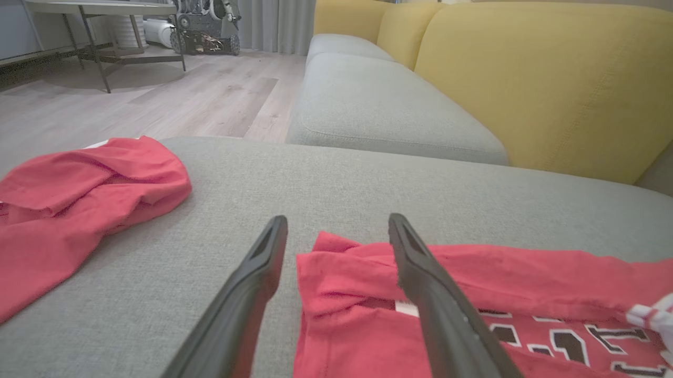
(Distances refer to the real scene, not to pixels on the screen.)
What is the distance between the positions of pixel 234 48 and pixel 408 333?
3407 mm

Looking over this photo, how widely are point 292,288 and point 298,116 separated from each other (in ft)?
1.771

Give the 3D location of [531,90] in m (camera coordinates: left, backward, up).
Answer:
(-0.494, -0.634, 0.280)

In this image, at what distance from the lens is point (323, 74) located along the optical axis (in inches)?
36.65

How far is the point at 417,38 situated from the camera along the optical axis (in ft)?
4.742

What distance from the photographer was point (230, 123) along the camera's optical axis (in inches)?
52.95

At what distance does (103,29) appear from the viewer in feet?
7.705

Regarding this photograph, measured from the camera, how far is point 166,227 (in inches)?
9.52

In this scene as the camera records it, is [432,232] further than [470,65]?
No

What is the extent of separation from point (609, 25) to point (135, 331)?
0.876 m

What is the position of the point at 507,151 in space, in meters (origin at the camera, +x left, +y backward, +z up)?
(-0.470, -0.698, 0.134)

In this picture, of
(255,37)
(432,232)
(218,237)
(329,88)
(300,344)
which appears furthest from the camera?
(255,37)

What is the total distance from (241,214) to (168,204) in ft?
0.239

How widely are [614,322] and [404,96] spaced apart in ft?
2.306

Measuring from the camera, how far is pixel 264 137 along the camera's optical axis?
127.9 centimetres

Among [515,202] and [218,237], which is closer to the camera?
[218,237]

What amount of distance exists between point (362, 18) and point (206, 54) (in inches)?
65.46

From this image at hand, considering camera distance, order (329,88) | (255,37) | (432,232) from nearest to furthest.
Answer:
(432,232) → (329,88) → (255,37)

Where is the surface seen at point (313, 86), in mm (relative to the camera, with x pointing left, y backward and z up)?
(76, -828, 370)

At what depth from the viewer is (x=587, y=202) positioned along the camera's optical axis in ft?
1.224

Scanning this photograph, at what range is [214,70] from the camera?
2.201m

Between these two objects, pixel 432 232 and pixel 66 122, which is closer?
pixel 432 232

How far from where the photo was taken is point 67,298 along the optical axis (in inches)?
7.10
